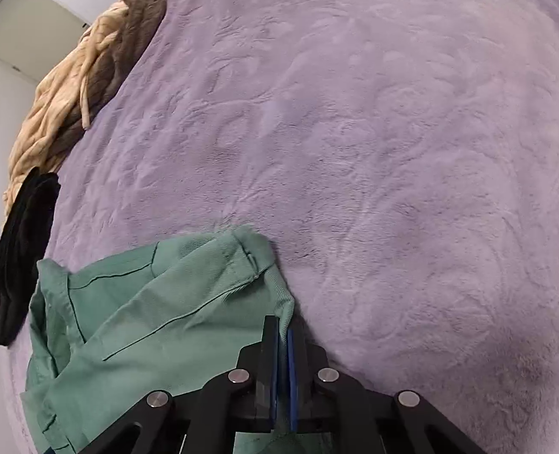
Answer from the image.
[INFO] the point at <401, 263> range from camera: 4.1 inches
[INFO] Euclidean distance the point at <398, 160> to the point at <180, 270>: 5.0 inches
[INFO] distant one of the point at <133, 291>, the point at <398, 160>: The point at <133, 291>
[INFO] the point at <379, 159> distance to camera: 4.9 inches
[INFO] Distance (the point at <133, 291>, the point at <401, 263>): 6.4 inches
